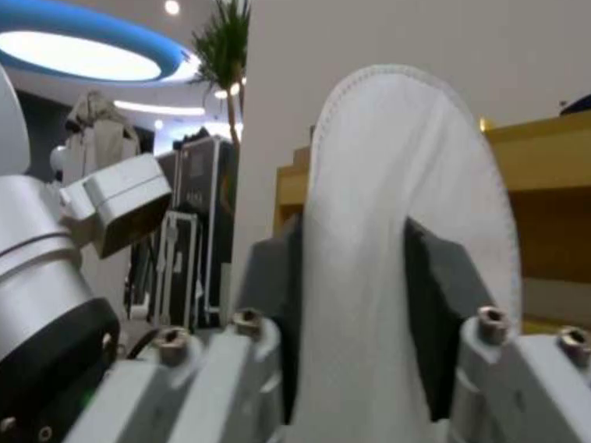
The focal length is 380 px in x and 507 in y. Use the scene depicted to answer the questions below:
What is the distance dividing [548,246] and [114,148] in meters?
2.179

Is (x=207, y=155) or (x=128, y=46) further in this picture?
(x=128, y=46)

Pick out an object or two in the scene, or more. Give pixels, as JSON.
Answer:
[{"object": "insole", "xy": [383, 276]}]

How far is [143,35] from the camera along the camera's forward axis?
14.664 feet

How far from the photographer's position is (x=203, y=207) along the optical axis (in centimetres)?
319.7

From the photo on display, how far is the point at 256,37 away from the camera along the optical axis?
2.216 meters

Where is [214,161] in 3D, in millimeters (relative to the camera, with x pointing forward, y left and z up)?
(3164, 653, 366)

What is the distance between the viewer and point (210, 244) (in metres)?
2.915

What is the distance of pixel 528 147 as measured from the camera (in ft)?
2.321

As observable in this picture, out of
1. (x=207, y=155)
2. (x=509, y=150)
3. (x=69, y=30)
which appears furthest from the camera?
(x=69, y=30)

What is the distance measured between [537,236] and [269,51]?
62.87 inches

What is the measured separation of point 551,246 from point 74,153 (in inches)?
93.80

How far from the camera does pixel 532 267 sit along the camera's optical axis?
977 mm

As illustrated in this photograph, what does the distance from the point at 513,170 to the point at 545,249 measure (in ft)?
0.877

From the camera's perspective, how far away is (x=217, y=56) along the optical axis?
267.6cm

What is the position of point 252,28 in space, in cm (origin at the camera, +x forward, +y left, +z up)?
(225.1, 24.3, 83.5)

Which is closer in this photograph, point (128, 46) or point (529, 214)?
point (529, 214)

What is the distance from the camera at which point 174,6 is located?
4.286 meters
